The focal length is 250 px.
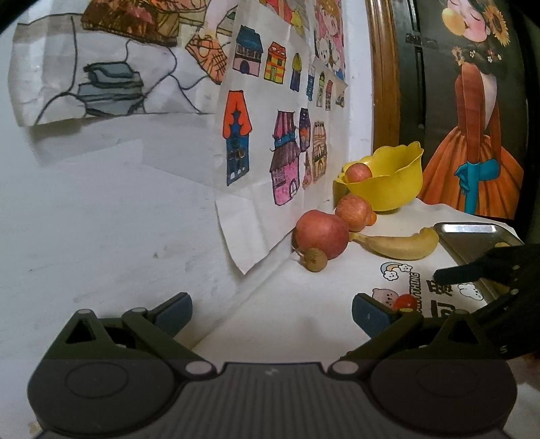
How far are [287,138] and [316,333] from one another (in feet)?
0.712

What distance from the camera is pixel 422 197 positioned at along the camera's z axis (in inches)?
33.26

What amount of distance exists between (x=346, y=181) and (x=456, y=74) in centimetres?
74.1

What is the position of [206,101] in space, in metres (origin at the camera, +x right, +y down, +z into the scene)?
(-0.047, -0.095, 0.157)

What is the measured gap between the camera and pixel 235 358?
0.580ft

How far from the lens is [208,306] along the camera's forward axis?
199mm

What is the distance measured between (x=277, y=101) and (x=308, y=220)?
15.2 cm

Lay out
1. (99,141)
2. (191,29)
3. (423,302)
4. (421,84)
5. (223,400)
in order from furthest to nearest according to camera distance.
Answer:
(421,84) > (423,302) > (191,29) > (99,141) > (223,400)

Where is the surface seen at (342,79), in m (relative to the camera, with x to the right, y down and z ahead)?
(0.170, -0.371, 0.501)

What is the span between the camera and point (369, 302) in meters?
0.122

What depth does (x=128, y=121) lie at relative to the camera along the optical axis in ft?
0.356

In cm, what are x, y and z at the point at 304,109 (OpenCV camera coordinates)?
(4.4, -16.6, 30.4)

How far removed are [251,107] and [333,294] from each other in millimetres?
206

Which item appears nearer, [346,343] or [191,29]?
[191,29]

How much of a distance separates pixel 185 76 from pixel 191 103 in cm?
2.0

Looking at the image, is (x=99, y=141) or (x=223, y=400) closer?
(x=223, y=400)

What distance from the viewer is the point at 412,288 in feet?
0.863

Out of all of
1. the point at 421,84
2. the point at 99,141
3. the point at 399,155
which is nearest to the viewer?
the point at 99,141

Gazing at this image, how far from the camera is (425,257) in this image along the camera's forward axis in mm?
330

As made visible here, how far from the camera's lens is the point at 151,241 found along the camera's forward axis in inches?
5.55

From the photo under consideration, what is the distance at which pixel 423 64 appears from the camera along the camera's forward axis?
636mm

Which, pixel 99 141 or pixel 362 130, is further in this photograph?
pixel 362 130

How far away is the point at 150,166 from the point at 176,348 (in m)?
0.105
